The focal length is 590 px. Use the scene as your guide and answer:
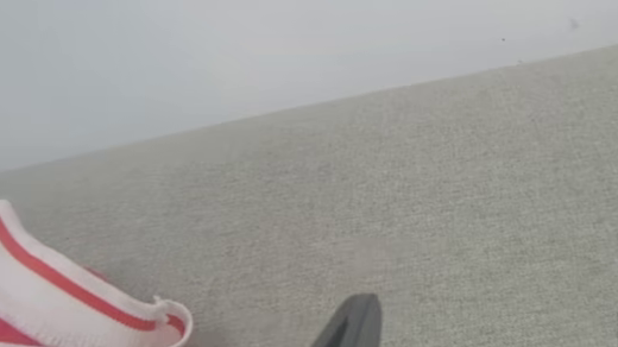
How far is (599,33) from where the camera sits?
1.664 feet

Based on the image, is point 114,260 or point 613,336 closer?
point 613,336

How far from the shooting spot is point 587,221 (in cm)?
20.9

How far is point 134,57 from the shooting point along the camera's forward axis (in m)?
0.589

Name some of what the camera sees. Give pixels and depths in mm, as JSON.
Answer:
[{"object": "striped collar", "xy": [5, 308], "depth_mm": 185}]

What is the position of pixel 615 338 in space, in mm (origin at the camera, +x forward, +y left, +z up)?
(165, -93, -51)

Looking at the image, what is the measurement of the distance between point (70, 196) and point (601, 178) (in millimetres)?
289

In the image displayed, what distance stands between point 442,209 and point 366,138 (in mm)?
88

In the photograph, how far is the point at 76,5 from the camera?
0.571 m

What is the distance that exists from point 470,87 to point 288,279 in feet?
0.555

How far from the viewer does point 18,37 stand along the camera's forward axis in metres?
0.595

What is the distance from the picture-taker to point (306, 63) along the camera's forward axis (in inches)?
22.34

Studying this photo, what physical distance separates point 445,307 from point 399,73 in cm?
38.5

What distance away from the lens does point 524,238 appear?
0.214m

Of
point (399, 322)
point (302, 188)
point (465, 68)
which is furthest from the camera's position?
point (465, 68)

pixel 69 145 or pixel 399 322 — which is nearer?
pixel 399 322

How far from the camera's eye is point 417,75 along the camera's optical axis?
0.556 m

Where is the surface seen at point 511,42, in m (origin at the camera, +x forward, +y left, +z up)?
(0.525, -0.182, 0.123)
